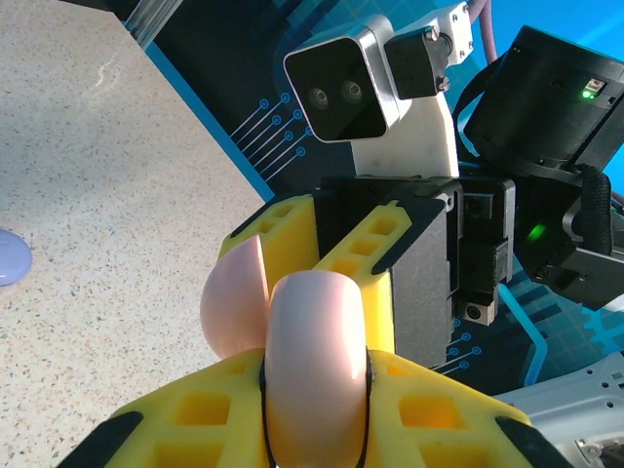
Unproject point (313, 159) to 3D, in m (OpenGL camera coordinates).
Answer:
(0.003, 0.138, -0.710)

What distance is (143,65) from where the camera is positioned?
2.067 feet

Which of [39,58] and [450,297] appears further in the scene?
[39,58]

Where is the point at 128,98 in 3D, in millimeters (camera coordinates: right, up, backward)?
(-268, 196, -550)

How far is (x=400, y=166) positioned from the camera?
0.18 m

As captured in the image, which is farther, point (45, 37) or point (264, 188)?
point (264, 188)

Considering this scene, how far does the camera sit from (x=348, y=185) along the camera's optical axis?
0.17m

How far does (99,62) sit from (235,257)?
57.2 cm

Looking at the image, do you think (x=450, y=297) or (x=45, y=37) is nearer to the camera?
(x=450, y=297)

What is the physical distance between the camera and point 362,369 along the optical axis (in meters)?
0.07

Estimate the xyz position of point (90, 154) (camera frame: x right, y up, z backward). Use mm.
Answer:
(-259, 92, -440)

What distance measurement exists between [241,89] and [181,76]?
128 millimetres

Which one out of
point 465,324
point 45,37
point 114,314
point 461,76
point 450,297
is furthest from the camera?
point 465,324

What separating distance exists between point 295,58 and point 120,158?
1.300 feet

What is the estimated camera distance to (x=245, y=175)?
0.69 meters

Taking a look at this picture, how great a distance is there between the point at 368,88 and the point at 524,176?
0.391ft

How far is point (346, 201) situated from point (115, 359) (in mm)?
279

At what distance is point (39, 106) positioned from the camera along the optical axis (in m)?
0.42

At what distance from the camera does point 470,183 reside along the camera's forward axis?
151 millimetres

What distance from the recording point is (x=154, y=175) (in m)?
0.51

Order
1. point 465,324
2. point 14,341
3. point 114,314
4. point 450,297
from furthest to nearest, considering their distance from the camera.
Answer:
point 465,324 > point 114,314 > point 14,341 > point 450,297

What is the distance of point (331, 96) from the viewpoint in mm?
157

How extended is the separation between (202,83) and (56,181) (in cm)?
41.3
